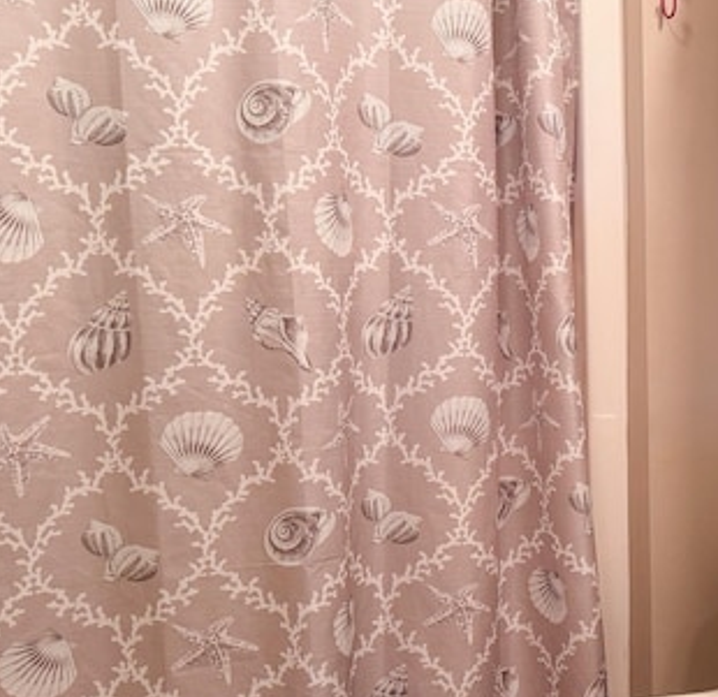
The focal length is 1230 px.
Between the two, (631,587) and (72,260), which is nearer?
(72,260)

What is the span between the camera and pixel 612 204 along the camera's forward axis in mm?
2092

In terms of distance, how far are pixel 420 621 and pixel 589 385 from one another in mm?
496

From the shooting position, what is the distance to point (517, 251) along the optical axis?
2087 mm

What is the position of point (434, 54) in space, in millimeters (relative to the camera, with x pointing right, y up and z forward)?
(122, 467, 1973)

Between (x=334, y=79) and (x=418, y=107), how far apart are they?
0.15 m

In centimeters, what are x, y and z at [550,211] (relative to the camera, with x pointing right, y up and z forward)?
(32, 23, 203)

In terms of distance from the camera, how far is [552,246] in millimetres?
2027

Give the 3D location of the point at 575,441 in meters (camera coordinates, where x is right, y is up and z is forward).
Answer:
(0.37, -0.16, 2.05)

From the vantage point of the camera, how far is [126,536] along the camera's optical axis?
1.87 m

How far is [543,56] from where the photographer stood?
2.02 m

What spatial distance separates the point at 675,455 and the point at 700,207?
44 centimetres

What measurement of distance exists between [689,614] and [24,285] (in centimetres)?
124

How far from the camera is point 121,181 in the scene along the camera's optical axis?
1.83m

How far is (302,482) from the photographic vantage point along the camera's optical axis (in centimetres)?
189

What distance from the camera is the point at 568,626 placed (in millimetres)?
2086

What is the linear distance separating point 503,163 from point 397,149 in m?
0.21

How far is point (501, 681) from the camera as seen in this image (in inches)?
82.3

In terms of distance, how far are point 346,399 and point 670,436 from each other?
0.59 m

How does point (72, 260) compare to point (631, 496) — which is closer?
point (72, 260)
